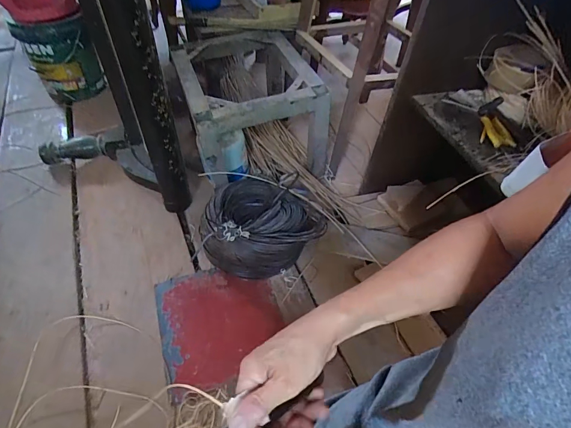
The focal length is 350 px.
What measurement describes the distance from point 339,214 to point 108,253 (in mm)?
695

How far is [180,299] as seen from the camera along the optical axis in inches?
37.48

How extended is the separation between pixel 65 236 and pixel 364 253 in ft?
2.95

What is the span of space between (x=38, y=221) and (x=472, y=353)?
1217mm

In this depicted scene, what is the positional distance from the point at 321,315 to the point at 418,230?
0.76 metres

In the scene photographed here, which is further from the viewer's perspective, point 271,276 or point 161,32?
point 161,32

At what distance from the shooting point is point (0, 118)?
4.668 ft

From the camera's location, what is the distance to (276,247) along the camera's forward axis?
91.8 cm

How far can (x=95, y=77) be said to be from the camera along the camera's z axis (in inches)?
58.78

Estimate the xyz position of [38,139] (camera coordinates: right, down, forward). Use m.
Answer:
(-0.952, -0.288, 1.360)

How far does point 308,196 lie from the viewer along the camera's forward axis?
3.434 feet

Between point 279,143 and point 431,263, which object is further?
point 279,143

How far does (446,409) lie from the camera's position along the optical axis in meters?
0.29

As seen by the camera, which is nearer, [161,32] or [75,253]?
[75,253]

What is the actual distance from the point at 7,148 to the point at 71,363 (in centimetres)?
92.0

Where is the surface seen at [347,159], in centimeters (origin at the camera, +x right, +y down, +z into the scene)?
(22.8, -20.2, 131.0)

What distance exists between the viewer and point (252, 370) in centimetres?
33.3

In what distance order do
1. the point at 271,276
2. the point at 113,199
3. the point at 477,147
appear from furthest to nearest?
the point at 113,199 > the point at 271,276 > the point at 477,147

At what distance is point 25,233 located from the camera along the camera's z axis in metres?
1.06

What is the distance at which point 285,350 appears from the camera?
1.077 ft

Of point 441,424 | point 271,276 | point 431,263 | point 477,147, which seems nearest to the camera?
point 441,424

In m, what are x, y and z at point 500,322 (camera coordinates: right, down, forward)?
(0.162, 0.081, 0.265)

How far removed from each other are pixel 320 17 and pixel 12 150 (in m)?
1.29
